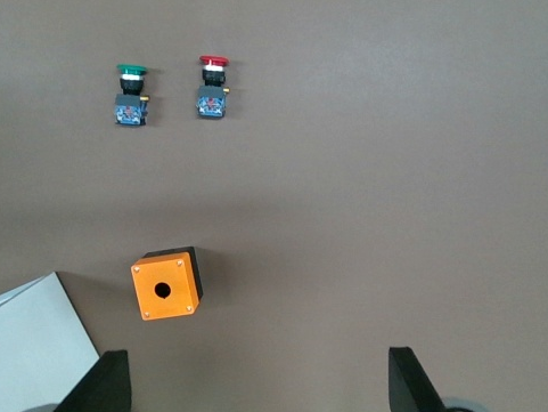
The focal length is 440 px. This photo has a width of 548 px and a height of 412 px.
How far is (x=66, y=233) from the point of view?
0.652m

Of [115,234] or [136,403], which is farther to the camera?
[136,403]

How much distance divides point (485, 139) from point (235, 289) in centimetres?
41.5

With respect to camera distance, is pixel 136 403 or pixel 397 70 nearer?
pixel 397 70

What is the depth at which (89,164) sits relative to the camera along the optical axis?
2.072 ft

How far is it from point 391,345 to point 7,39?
697 millimetres

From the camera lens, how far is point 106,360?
14.1cm

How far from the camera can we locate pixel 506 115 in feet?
1.932

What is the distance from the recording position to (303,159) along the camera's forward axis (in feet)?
2.018

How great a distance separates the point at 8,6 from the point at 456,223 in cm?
68.4

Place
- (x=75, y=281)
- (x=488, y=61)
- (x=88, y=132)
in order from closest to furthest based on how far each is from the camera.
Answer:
(x=488, y=61)
(x=88, y=132)
(x=75, y=281)

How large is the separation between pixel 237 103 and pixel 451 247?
1.204 feet

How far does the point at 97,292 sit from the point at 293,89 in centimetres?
41.4

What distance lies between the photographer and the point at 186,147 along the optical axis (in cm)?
62.1

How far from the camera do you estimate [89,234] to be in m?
0.651

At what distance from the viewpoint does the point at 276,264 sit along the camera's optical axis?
0.647m

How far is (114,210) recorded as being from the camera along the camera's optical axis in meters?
0.643

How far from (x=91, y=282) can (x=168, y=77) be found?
1.055 ft

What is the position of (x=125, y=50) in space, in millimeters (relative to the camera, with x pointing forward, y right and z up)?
(599, -201, 211)

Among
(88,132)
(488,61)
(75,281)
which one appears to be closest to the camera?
(488,61)

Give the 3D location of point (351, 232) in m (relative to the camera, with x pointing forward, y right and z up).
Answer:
(0.632, 0.111, -0.037)

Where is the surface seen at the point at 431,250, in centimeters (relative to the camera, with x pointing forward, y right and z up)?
(63.1, 22.7, -6.4)

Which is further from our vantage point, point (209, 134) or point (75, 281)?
point (75, 281)
